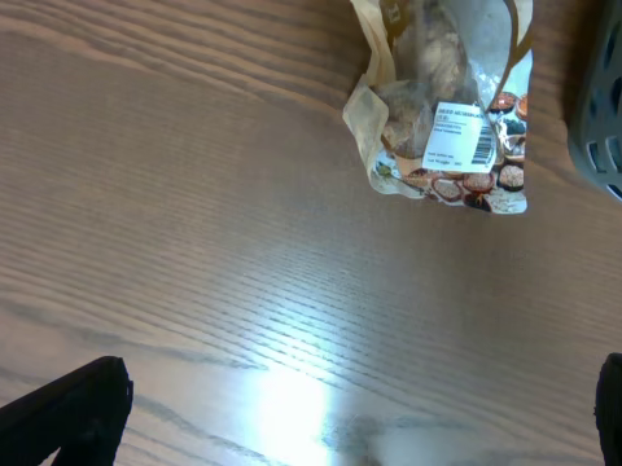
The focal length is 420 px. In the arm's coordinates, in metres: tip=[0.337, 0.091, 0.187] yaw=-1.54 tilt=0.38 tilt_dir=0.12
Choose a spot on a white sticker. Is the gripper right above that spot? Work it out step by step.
White sticker: at (460, 150)
Going straight down, the gripper lands at: (338, 259)
Gap right in the image ≈ 0.074 m
Gap up in the image ≈ 0.073 m
Image right, in the arm's axes = (cos(yaw), sin(yaw)) = (cos(-1.54), sin(-1.54)) = (0.031, -1.000)
Image up, in the arm's axes = (-sin(yaw), cos(yaw)) = (1.000, 0.031)
Move = gap right × image right + gap up × image up = 0.074 × (0.031, -1.000) + 0.073 × (1.000, 0.031) = (0.075, -0.072) m
New position = tip + move = (0.337, 0.091) + (0.075, -0.072) = (0.412, 0.019) m
Distance to move = √(0.075² + (-0.072)²) = 0.104 m
Lined up (within 0.02 m)? 0.104 ≥ 0.02, so no
